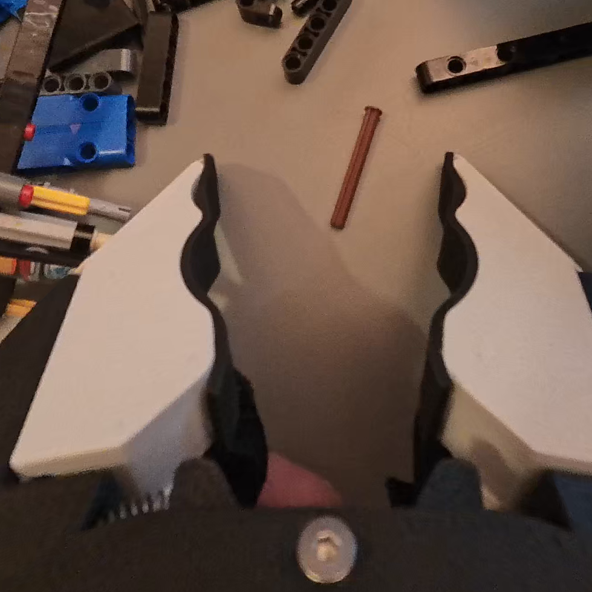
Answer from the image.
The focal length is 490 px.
- How far is point (115, 515) to the brown axle located at (354, 167)? Measure in cm.
- Somewhere around 10.6 centimeters.
- camera to point (394, 92) distance pls
Measure in cm.
- The depth is 14.7 centimeters.
- What's the depth of the grey desk located at (379, 258) in this frame? Measure in cm.
- It's 14.6 centimeters away.
- How much further from the camera does point (46, 233) appear to be than point (589, 551)? Measure in cm.
- Estimated 6.9 centimeters.
- Taking depth into account, what's the distance between the grey desk located at (379, 258) and point (221, 139)? Measure in cm.
- Around 6.3 centimeters, point to point.
